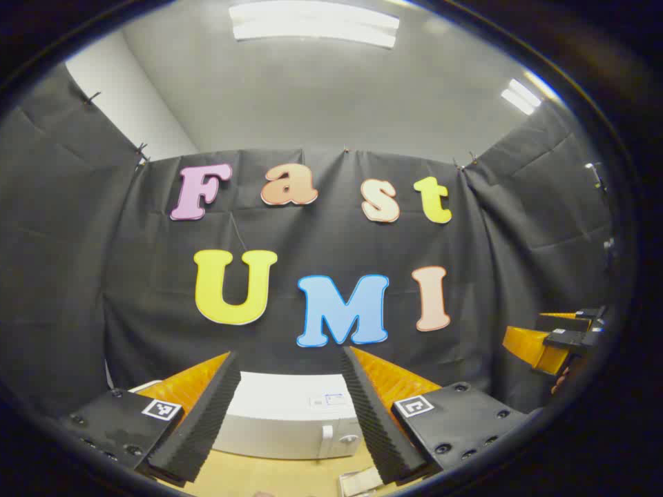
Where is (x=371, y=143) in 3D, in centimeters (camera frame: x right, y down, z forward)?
(53.2, -141.2, 234.5)

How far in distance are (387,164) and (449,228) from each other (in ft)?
1.686

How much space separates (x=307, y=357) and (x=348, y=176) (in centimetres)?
94.4

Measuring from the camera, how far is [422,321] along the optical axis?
2.781 feet

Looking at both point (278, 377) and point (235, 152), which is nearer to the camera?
point (278, 377)

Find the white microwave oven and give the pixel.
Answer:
(289, 421)

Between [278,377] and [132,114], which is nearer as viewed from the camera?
[278,377]

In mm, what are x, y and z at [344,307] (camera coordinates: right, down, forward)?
(58, 257, 826)

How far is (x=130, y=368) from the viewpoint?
0.522m

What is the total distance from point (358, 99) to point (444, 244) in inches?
71.66

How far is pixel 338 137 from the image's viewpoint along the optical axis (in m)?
2.285

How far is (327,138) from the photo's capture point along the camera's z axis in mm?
2302

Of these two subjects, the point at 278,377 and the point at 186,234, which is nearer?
the point at 278,377

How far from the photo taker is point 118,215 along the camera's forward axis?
2.315ft

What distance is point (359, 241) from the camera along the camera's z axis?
36.27 inches

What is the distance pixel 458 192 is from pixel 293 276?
1089 millimetres

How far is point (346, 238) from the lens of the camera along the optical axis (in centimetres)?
91.7

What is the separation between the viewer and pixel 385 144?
234.7 cm
